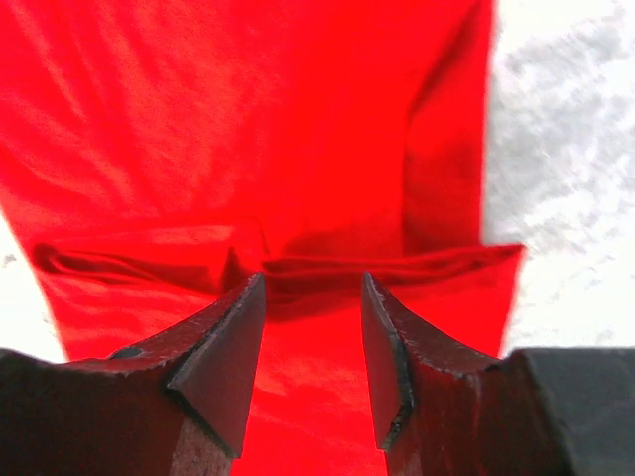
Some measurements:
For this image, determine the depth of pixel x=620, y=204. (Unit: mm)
~177 millimetres
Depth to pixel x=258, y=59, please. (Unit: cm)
~16.6 centimetres
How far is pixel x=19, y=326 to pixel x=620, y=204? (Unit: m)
~0.311 metres
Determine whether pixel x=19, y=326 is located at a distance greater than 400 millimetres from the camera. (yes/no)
No
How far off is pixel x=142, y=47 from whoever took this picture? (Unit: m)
~0.167 metres
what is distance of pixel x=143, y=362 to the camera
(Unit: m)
~0.067 metres
